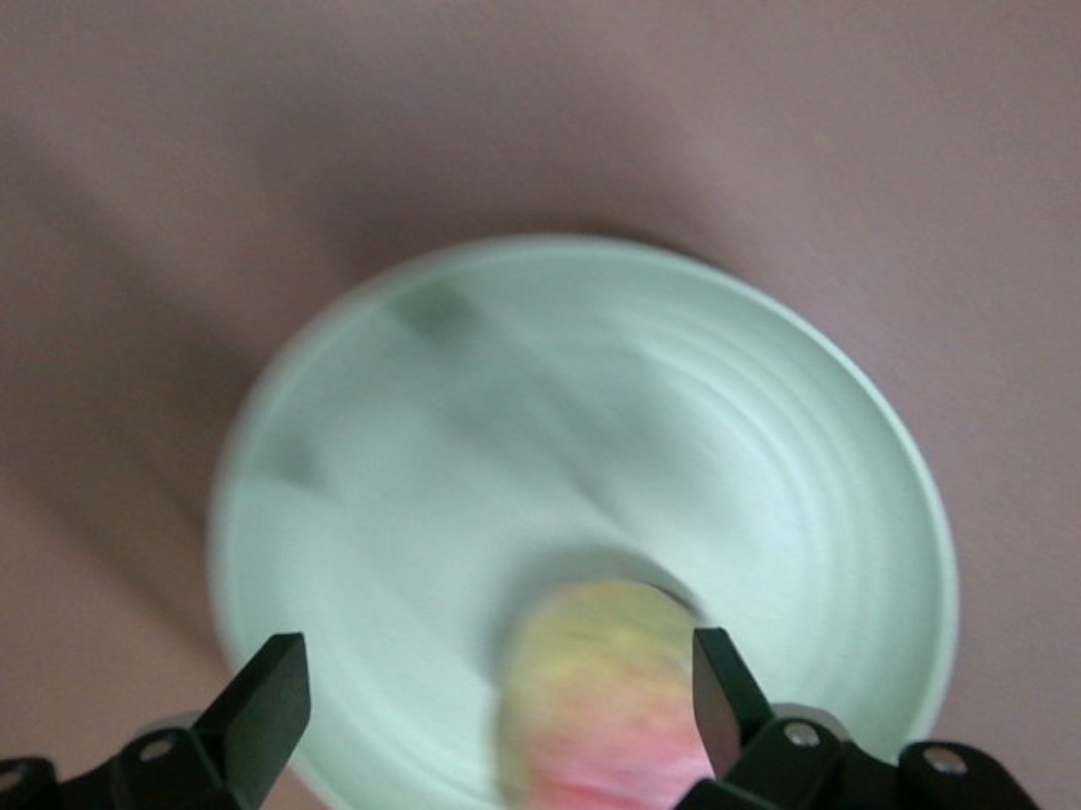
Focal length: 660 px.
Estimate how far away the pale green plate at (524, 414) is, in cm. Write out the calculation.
Physical span ≈ 21.7 cm
Opposite edges: (212, 560), (925, 469)
Span in the image = √((925 - 212)² + (560 - 469)²) = 719 px
Distance from the camera = focal length × physical span / span in the image = 660 × 21.7 / 719 = 19.9 cm
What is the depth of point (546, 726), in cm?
21.6
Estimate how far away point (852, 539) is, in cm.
19.3
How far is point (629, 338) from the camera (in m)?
0.192
